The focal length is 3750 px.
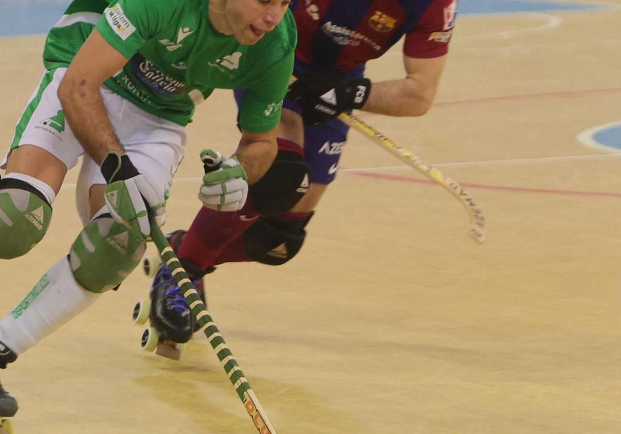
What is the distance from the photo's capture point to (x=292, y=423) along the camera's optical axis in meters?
11.2

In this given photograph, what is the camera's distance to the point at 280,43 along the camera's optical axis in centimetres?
1111

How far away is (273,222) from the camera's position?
44.8 ft

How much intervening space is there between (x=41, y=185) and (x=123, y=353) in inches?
85.7

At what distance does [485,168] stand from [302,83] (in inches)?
230

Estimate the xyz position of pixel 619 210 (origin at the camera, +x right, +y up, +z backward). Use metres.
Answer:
(1.42, 0.03, -17.28)

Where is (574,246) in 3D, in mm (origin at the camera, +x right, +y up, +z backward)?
(1120, -123, -15954)

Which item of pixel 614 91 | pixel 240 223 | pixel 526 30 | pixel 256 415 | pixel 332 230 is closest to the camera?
pixel 256 415

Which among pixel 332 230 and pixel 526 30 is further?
pixel 526 30

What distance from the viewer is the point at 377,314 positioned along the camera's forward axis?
45.5ft

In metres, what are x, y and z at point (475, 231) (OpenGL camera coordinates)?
(0.66, -0.06, -15.02)

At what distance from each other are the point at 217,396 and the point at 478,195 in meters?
6.17

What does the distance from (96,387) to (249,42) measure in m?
1.72

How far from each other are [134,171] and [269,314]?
3591 millimetres

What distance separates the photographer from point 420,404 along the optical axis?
38.2ft

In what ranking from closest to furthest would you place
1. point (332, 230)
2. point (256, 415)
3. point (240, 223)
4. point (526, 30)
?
point (256, 415) → point (240, 223) → point (332, 230) → point (526, 30)

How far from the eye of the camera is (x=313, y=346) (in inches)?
513

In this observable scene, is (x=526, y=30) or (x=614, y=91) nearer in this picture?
(x=614, y=91)

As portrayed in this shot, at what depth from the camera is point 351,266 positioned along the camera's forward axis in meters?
15.3

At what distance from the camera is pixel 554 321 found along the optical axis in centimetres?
1360

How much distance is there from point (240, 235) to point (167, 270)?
1.64 ft

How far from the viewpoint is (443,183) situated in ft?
49.9

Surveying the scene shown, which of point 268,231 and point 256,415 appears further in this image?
point 268,231
